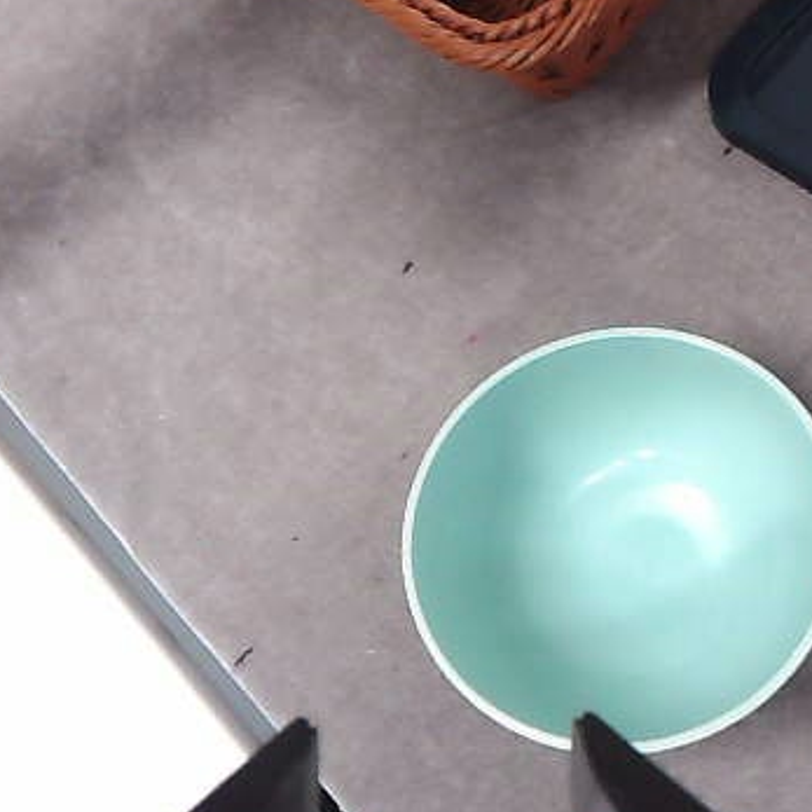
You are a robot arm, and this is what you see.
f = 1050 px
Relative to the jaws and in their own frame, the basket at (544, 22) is 1.3 inches right, 3.6 inches up and 10.4 inches forward.
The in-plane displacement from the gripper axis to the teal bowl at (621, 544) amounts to 2.3 inches right and 2.5 inches down.
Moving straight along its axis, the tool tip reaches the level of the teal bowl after 8.0 inches.
